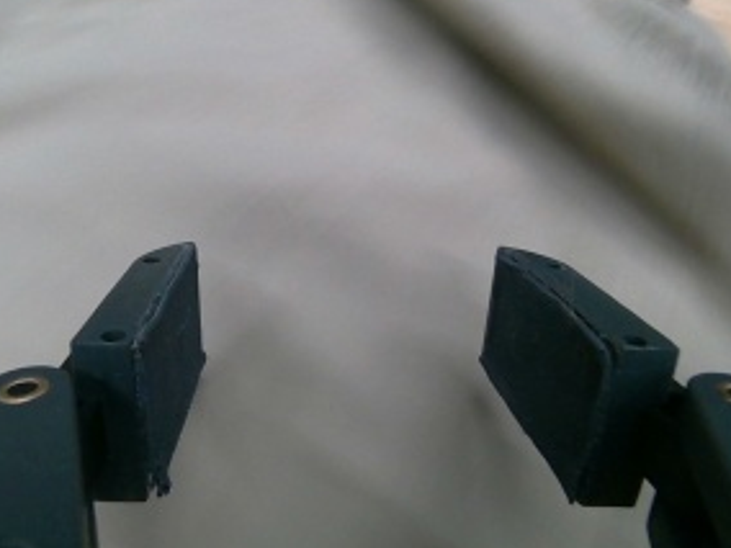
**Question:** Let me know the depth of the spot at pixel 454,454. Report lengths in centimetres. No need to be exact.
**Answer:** I'd estimate 12 cm.

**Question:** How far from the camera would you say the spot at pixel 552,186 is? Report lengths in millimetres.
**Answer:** Its depth is about 165 mm.

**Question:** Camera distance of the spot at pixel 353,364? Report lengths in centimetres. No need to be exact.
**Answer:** Roughly 13 cm from the viewpoint.

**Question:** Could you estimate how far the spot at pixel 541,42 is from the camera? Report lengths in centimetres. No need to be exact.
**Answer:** Depth: 18 cm.

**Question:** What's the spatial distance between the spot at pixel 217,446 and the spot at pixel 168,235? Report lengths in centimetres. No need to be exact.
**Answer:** Around 6 cm.

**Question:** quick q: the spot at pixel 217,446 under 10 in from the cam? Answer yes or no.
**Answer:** yes

